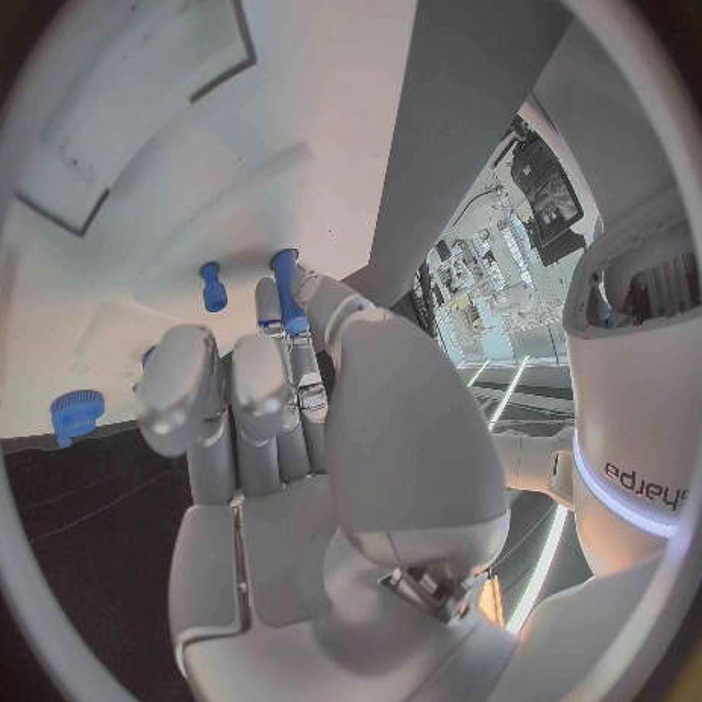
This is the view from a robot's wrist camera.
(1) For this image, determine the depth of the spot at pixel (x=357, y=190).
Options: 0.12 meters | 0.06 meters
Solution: 0.12 meters
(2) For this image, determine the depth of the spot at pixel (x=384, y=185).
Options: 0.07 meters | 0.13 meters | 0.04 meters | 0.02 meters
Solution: 0.13 meters
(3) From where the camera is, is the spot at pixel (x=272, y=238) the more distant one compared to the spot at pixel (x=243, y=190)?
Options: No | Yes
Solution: Yes
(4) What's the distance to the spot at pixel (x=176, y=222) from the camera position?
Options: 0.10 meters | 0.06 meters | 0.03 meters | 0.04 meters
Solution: 0.06 meters
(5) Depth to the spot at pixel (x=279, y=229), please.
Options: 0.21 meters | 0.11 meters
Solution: 0.11 meters
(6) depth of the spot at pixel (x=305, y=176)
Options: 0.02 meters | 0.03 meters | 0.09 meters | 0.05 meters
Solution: 0.09 meters
